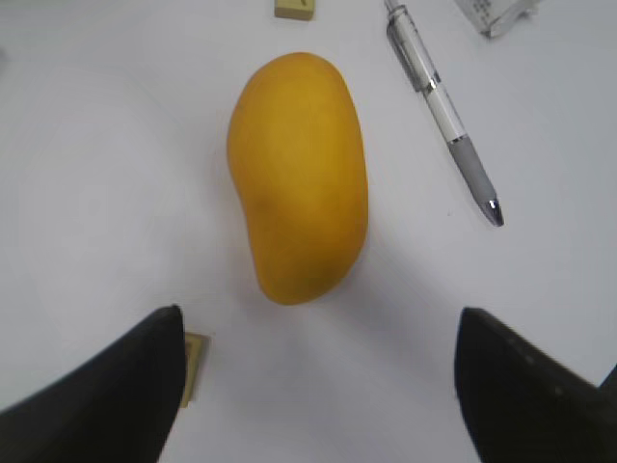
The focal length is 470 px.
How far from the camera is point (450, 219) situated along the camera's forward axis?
0.266 metres

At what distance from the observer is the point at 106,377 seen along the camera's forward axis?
3.30 inches

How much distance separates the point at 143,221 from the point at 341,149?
10.9 centimetres

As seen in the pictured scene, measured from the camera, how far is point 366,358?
0.250 meters

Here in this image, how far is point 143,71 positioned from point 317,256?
13.6cm

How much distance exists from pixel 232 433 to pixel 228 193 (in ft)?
0.393

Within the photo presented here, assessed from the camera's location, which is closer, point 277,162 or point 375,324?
point 277,162

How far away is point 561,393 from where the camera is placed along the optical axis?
3.14 inches

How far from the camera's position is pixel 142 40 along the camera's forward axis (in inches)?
9.85

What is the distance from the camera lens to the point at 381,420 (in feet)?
0.813

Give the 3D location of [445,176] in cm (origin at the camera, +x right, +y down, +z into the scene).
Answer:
(7.8, -2.1, 26.9)

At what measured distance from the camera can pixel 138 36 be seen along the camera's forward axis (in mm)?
250

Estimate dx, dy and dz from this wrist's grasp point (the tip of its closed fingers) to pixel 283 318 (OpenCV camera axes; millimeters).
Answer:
(-15, 23, 126)

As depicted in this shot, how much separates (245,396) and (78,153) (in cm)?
14.8

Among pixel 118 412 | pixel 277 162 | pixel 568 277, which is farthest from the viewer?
pixel 568 277

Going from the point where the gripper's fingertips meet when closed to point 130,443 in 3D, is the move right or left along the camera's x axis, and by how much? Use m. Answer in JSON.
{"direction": "left", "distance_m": 0.036}

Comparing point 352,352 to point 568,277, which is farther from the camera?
point 568,277

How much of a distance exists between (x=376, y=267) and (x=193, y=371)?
0.107 meters

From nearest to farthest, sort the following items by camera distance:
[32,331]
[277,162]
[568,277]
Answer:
[277,162], [32,331], [568,277]

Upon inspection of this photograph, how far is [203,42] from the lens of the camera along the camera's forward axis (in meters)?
0.255

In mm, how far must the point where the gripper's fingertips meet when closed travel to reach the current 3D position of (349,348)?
136

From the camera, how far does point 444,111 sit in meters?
0.266

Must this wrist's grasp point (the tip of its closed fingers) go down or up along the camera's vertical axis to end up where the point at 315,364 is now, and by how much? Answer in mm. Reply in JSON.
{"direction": "down", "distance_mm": 47}

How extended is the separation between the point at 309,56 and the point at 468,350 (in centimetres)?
15.6

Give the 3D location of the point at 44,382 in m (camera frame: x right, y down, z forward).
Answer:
(-0.124, 0.080, 0.226)

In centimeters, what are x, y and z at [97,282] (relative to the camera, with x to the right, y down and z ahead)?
(-10.3, 3.4, 23.4)

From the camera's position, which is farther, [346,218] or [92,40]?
[92,40]
